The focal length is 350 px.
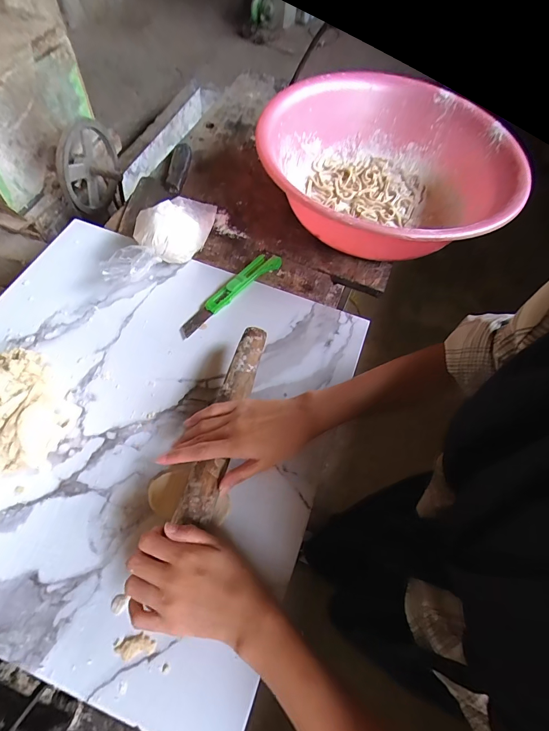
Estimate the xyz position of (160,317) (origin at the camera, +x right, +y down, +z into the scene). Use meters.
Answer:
(-0.163, -0.068, 0.497)

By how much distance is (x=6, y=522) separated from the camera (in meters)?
0.364

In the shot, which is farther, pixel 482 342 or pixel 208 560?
pixel 482 342

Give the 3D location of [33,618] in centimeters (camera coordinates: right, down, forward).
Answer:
(-22.8, 24.0, 33.0)

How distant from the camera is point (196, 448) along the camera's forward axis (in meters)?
0.343

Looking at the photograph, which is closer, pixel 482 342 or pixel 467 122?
pixel 482 342

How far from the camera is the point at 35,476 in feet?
1.259

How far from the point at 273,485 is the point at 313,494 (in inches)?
1.89

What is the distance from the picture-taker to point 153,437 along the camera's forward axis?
0.414 metres

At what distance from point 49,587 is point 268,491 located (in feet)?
0.762

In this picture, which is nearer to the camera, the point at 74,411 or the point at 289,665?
the point at 289,665

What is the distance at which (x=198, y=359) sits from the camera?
0.467 meters

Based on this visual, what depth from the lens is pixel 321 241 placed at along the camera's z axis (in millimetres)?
578

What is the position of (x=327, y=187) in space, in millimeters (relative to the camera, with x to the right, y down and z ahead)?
(97, -330, 645)

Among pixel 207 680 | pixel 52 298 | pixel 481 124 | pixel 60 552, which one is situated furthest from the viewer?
pixel 481 124

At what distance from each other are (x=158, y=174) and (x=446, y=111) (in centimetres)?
54.0

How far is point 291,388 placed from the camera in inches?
18.02

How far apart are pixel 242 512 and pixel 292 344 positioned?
22.6 cm

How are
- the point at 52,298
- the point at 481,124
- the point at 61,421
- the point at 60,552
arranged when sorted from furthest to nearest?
the point at 481,124, the point at 52,298, the point at 61,421, the point at 60,552

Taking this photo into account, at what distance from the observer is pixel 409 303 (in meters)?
1.492

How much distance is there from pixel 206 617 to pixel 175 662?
0.076 metres

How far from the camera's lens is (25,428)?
354mm

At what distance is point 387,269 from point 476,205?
23.6 centimetres
